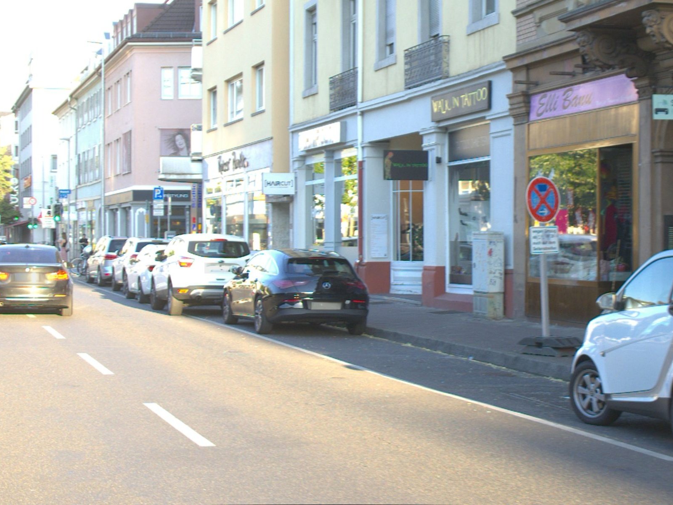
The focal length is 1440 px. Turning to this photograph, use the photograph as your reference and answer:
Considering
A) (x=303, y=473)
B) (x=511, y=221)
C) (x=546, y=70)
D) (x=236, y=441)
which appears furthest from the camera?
(x=511, y=221)

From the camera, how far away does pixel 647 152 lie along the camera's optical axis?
2046cm

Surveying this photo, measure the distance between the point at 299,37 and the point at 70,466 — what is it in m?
33.6

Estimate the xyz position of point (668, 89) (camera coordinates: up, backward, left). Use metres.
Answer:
(2.24, -19.96, -4.59)

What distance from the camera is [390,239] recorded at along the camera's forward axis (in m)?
33.4

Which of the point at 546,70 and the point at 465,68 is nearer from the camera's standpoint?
the point at 546,70

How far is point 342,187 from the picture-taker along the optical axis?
36.8 m

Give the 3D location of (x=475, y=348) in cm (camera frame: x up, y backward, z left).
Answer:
(-134, -2019, -195)

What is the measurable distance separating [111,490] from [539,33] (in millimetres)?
17128

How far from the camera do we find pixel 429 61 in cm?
2967

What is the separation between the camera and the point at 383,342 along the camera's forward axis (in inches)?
885

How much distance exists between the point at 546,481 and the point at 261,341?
41.9 ft

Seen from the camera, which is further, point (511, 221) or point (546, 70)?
point (511, 221)

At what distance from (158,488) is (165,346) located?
11.8m

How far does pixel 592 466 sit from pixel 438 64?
768 inches

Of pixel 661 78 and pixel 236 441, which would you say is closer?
pixel 236 441

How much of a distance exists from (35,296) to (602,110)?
36.6ft

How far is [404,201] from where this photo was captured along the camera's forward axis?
110ft

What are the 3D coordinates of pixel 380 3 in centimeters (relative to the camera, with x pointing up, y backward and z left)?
(573, -3334, -103)

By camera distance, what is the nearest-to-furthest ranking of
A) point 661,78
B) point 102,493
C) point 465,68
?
point 102,493 < point 661,78 < point 465,68

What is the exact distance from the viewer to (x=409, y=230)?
3351 cm

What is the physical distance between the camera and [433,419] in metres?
12.8

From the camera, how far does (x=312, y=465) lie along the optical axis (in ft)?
32.6
